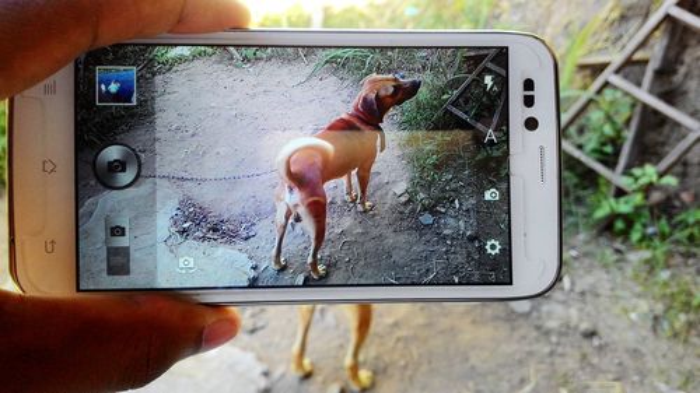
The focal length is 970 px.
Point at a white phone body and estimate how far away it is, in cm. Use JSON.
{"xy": [525, 174], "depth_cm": 26.0}
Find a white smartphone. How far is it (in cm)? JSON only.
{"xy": [294, 169], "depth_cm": 25.3}
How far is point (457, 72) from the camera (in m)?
0.257
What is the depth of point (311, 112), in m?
0.254
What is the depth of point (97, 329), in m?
0.232
